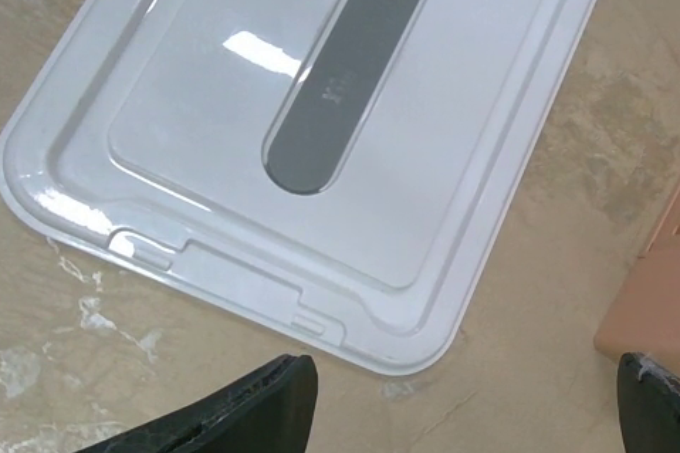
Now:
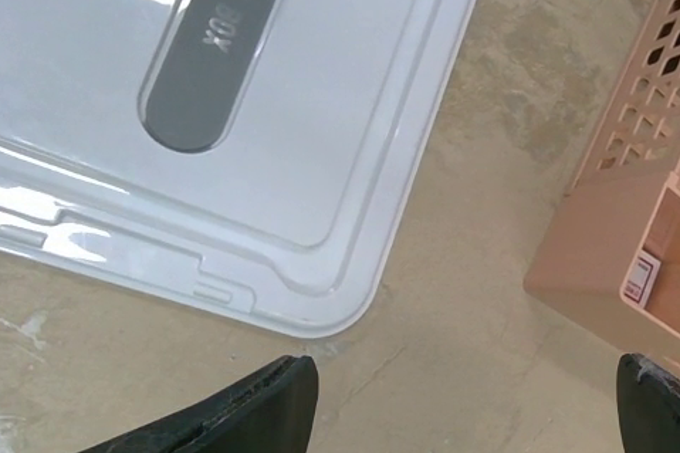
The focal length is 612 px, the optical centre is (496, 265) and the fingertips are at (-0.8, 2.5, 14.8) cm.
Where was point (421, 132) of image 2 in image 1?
[507, 189]
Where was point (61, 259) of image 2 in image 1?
[182, 282]
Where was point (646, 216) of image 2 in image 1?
out of view
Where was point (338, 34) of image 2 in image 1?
[440, 96]
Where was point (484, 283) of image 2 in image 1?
[556, 336]
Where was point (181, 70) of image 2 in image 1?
[300, 121]
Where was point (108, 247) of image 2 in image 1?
[223, 275]
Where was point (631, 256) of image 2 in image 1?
out of view
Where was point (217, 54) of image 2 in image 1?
[333, 109]
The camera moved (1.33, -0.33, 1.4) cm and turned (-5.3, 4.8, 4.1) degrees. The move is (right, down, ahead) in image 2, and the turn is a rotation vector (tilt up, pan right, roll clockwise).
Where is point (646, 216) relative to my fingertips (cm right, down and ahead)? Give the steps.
Same point in image 1: out of view, so can't triangulate
Depth: about 29.4 cm
Right of the camera = (x - centre x) * depth / focal length = (646 - 496) * 29.4 / 612 = 7.2 cm
Down from the camera = (y - centre y) * depth / focal length = (216 - 265) * 29.4 / 612 = -2.4 cm
Offset = (right, down, depth) - fingertips = (7.2, -2.4, 29.4) - (-0.8, 2.5, 14.8) = (8.0, -4.9, 14.6) cm
If I closed now, would that point be between the fingertips? no
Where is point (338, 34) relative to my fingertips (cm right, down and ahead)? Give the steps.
Same point in image 1: (440, 96)
Lens distortion: small
Corrected for the turn = (440, 96) rotated by (5.3, -4.8, -4.1) degrees = (371, 37)
Parallax in x = 371 - 338 = 33 px
Pixels from centre = 371 - 496 = -125 px
Depth = (focal length * move right - pixels from centre * move ahead) / parallax = (612 * 1.33 - (-125) * 1.4) / 33 = (813.96 - (-175)) / 33 = 988.96 / 33 = 30.0 cm
Right of the camera = (x - centre x) * depth / focal length = (338 - 496) * 30.0 / 612 = -7.7 cm
Down from the camera = (y - centre y) * depth / focal length = (34 - 265) * 30.0 / 612 = -11.3 cm
Offset = (right, down, depth) - fingertips = (-7.7, -11.3, 30.0) - (-0.8, 2.5, 14.8) = (-6.9, -13.8, 15.2) cm
If I closed now, would that point be between the fingertips? no
